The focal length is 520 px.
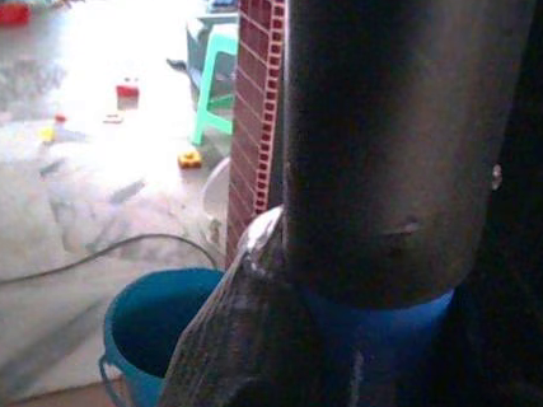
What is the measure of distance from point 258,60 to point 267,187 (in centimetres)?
22.8

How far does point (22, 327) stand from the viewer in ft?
3.698

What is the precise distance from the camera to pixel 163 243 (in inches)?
55.17

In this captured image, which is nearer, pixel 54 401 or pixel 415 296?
pixel 415 296

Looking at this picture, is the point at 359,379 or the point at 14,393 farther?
the point at 14,393

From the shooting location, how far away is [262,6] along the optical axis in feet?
2.795

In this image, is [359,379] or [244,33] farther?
[244,33]

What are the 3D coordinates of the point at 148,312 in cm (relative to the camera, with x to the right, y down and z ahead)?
(-21.6, 19.2, 93.2)

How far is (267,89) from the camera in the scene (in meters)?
0.870

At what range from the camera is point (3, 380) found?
1.019m

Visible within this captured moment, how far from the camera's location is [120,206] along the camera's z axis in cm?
152.2

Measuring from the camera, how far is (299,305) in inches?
2.57

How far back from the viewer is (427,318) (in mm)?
64

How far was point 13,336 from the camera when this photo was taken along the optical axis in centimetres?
110.6

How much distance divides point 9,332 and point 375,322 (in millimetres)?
1214

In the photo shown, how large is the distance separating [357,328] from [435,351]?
1.2 cm

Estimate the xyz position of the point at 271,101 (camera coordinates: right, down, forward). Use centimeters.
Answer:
(0.1, -17.2, 86.9)

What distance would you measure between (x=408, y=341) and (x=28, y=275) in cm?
133.8

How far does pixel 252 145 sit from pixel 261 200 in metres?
0.104

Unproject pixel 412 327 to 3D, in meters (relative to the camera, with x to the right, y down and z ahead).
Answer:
(0.018, 0.016, 0.064)
